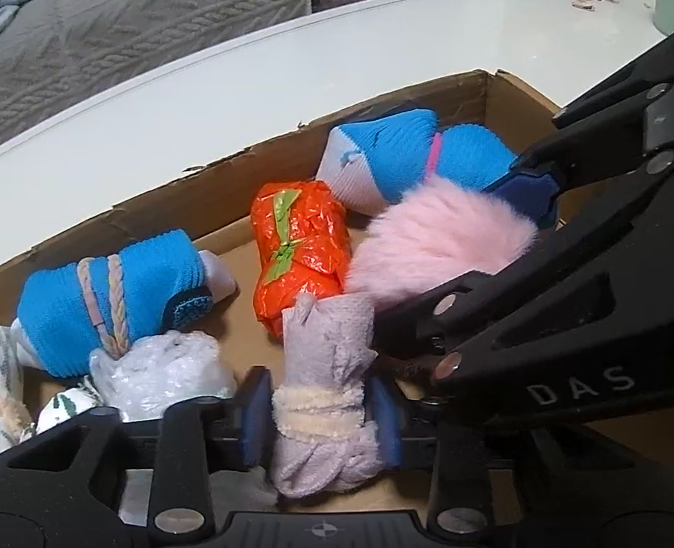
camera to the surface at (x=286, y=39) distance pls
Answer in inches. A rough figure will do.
Roughly 12in.
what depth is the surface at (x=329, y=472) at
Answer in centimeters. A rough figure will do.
Roughly 12cm.
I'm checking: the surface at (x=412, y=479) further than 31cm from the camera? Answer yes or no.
No.
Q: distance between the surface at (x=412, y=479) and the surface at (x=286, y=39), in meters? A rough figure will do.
Roughly 0.29m.
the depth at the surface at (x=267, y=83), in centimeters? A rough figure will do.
Roughly 28cm.
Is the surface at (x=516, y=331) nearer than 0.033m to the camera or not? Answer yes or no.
No.
